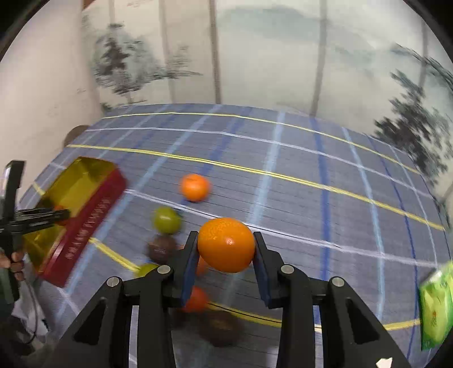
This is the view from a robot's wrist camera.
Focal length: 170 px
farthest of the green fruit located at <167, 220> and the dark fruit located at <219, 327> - The green fruit.
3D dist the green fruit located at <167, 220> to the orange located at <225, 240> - 12 centimeters.
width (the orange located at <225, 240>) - 3 centimeters.
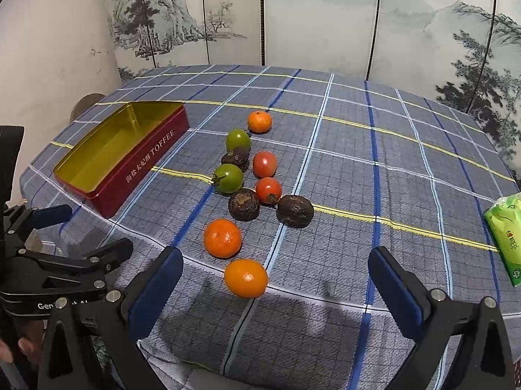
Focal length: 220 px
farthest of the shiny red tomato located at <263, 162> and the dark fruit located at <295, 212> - The shiny red tomato.
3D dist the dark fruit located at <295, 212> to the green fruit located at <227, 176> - 9 centimeters.
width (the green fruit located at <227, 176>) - 4 centimeters.
